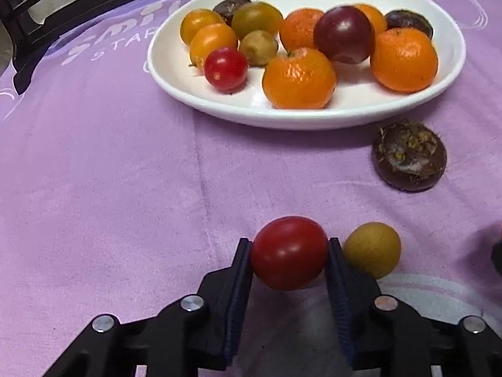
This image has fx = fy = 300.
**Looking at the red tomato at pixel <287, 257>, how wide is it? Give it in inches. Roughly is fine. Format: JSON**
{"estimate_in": 1}

